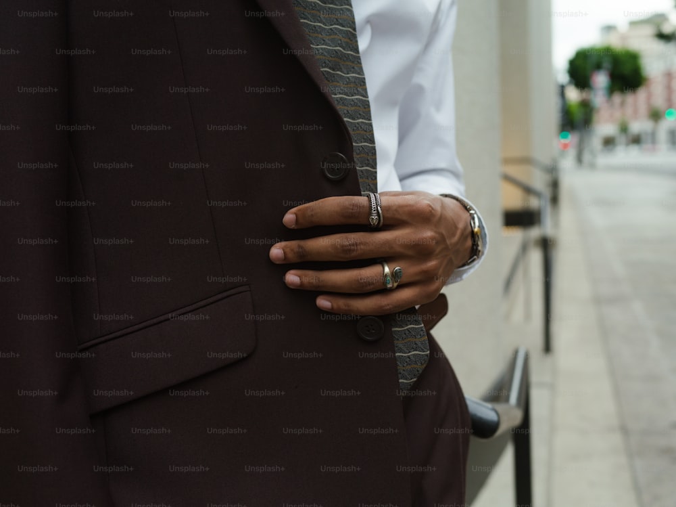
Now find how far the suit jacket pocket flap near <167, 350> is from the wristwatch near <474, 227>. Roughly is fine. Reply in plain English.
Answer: Roughly 366 millimeters.
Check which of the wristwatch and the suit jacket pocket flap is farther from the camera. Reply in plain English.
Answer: My answer is the wristwatch.
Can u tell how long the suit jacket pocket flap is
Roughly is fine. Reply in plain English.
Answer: Roughly 140 millimeters.
